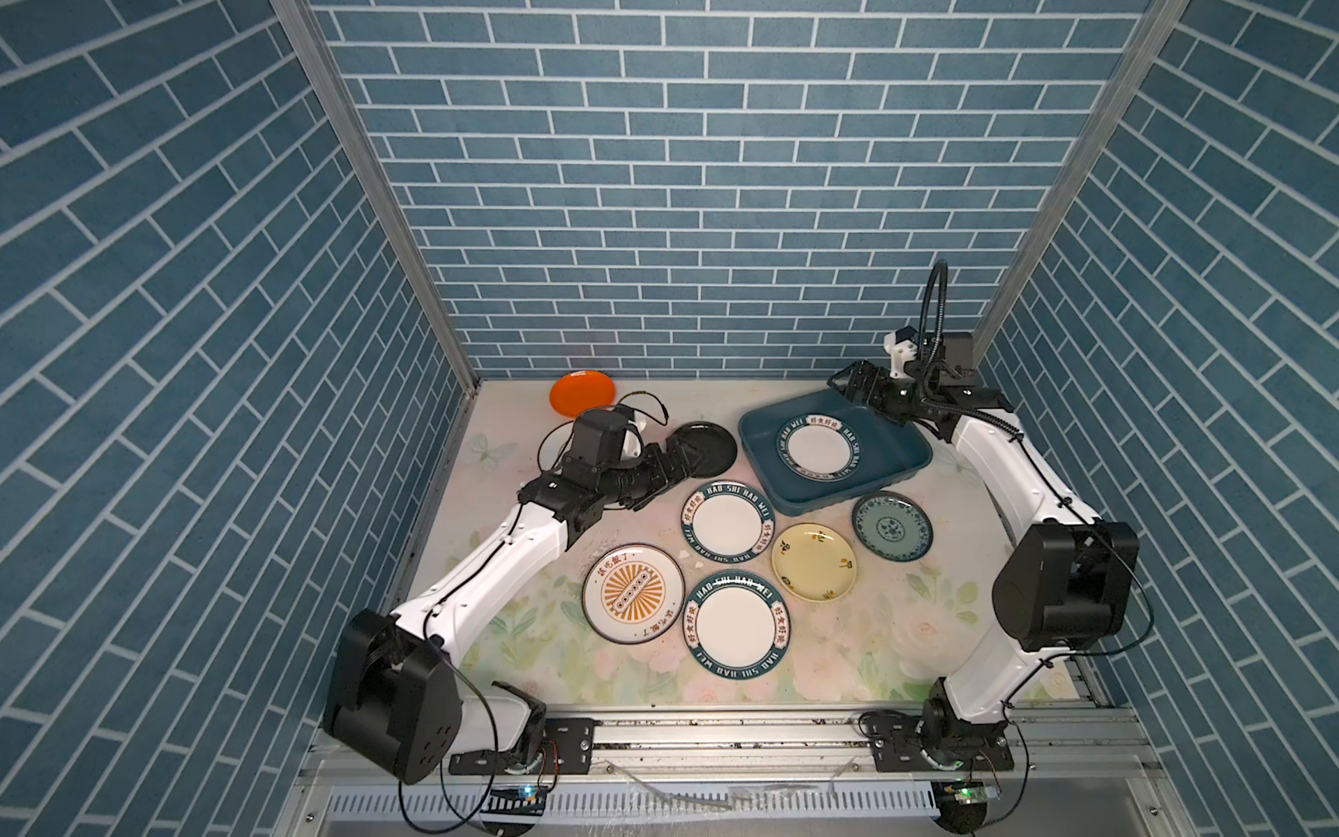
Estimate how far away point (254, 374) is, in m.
0.663
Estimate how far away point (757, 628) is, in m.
0.861
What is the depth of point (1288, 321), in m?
0.576
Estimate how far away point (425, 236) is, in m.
1.006
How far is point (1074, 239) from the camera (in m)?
0.913
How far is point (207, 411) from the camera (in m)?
0.594
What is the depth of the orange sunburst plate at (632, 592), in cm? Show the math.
Edge pixels: (596, 556), (669, 629)
Physical size ≈ 18.4 cm
Size in the image = √((669 - 596)² + (629 - 556)²) = 103 px
Focal length ≈ 510 px
Depth = focal length · physical size / size in the image = 510 · 18.4 / 103 = 91.1 cm
